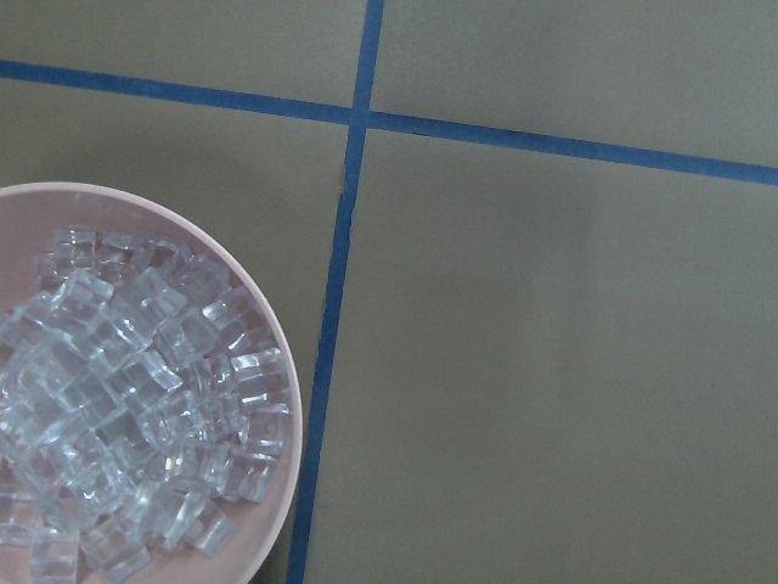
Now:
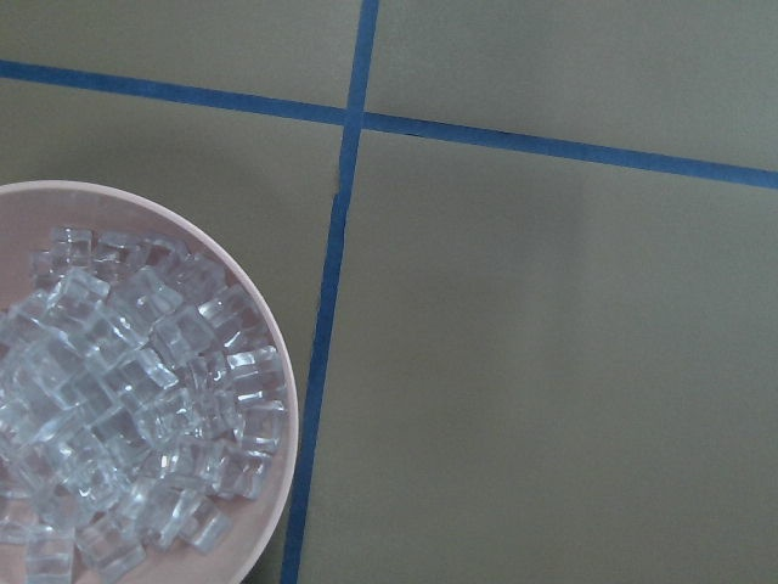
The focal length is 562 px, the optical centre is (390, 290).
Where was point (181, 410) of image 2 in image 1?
[185, 413]
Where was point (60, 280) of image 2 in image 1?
[64, 281]
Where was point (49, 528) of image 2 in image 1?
[53, 530]
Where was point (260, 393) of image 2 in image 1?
[265, 396]
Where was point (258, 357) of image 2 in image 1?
[262, 359]
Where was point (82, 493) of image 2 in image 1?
[86, 495]
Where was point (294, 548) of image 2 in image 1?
[300, 550]
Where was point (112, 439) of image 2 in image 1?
[116, 442]
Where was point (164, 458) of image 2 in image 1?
[168, 460]
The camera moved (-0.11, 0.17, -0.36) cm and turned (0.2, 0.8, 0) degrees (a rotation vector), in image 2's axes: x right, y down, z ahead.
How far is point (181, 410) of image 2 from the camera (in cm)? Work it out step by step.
Same point in image 1: (185, 413)
Lens distortion: small
Corrected for the turn = (185, 413) rotated by (-0.2, -0.8, 0) degrees = (176, 416)
Disparity in y = 416 - 410 = 6 px, too small to triangulate
Depth by eye ≈ 27.3 cm
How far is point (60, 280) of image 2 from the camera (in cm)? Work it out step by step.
Same point in image 1: (64, 281)
Lens distortion: small
Corrected for the turn = (64, 281) rotated by (-0.2, -0.8, 0) degrees = (53, 283)
Disparity in x = 53 - 60 = -7 px, too small to triangulate
Depth by eye ≈ 27.7 cm
